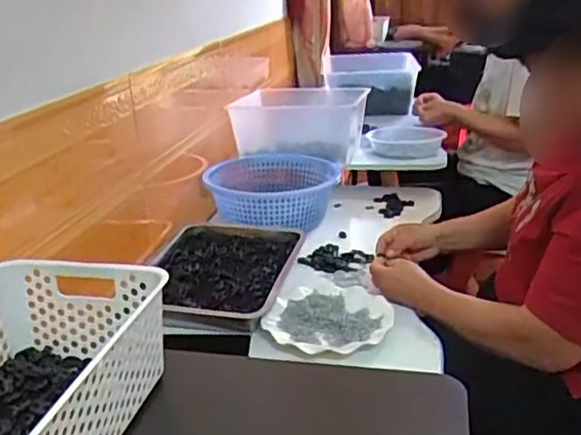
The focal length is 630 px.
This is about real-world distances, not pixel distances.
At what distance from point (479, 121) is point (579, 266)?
3.761 feet

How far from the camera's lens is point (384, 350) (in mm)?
872

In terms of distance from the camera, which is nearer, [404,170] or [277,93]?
[404,170]

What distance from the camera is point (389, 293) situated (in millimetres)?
978

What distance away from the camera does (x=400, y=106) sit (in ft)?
6.957

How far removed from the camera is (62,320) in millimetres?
700

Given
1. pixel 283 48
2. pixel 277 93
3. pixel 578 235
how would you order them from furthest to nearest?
pixel 283 48 → pixel 277 93 → pixel 578 235

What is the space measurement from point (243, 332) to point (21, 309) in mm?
323

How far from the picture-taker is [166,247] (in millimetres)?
1174

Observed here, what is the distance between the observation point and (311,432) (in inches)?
26.05

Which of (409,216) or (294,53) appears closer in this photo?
(409,216)

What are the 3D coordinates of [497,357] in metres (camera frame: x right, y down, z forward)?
(0.272, 0.184, 0.835)

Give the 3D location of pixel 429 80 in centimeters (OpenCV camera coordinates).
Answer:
(50.8, -50.0, 231.3)

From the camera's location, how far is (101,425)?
0.534m

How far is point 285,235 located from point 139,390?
61.5cm

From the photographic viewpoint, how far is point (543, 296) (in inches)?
30.46

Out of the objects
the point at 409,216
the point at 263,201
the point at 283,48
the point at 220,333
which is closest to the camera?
the point at 220,333

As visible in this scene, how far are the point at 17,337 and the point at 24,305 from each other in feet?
0.126

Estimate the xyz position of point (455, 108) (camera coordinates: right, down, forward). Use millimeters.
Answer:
(482, -320, 1846)

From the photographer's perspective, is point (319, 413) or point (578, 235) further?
point (578, 235)

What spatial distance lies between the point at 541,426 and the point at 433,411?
1.031 feet

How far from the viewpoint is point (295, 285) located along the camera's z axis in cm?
104.3

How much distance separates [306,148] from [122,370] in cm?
119.2
